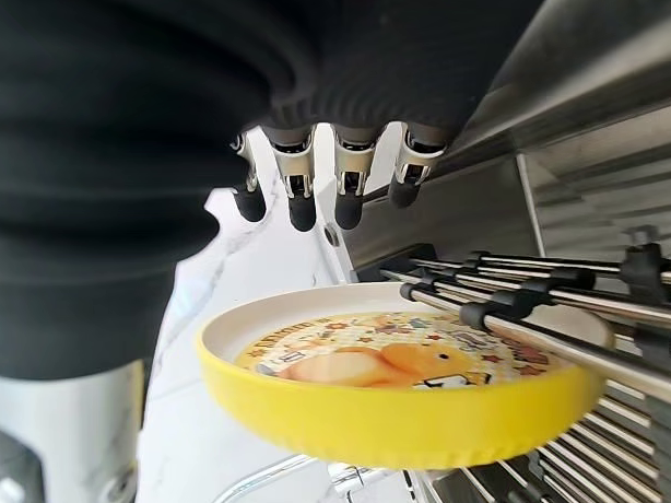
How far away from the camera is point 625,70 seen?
14.6 cm

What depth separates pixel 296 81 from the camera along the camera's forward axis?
0.229 feet

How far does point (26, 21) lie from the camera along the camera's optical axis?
0.037 meters

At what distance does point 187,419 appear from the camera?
545mm

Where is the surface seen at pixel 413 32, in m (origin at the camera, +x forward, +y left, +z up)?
(0.064, -0.014, 0.038)

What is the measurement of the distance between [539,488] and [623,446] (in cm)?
9.9

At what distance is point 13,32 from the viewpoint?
37 millimetres

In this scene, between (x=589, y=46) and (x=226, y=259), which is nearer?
(x=589, y=46)

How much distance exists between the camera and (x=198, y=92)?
5.2 centimetres

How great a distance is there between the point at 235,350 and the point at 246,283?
1.053 ft

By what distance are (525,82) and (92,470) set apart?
0.688 feet

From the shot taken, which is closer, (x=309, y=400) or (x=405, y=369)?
(x=309, y=400)

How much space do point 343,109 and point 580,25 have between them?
107 millimetres

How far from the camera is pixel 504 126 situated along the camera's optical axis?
8.41 inches

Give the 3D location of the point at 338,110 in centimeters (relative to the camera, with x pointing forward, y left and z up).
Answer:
(8.4, 0.0, 3.3)

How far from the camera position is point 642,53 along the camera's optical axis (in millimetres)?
132

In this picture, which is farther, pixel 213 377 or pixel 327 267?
pixel 327 267
